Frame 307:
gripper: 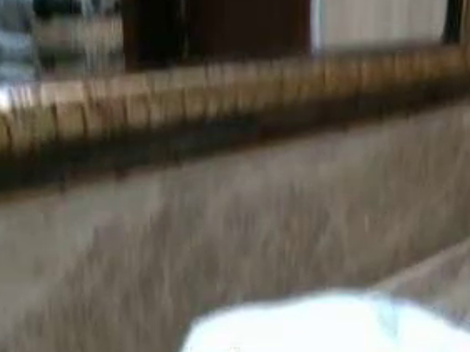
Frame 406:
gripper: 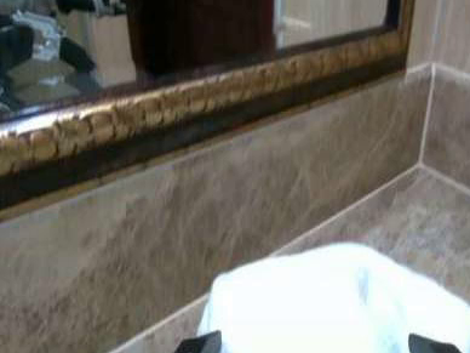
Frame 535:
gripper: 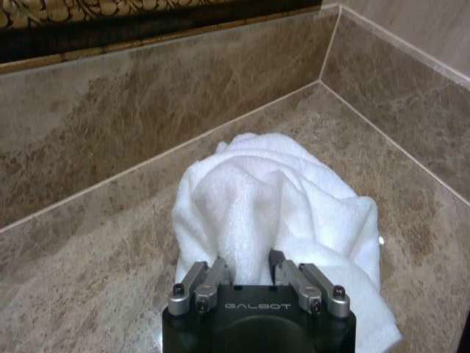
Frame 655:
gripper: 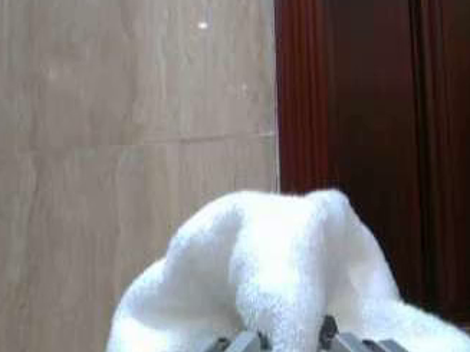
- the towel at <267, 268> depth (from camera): 7.5 inches
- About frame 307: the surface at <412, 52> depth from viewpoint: 18.3 inches
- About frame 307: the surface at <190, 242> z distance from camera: 15.6 inches
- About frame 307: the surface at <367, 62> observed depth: 17.3 inches
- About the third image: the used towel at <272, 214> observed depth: 7.8 inches
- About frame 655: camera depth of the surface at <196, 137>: 23.2 inches
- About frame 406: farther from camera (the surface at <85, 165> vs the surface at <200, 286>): the surface at <200, 286>
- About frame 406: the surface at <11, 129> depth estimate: 10.7 inches
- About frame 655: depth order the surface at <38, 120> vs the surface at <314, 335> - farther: the surface at <38, 120>
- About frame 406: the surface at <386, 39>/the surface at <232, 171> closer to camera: the surface at <232, 171>
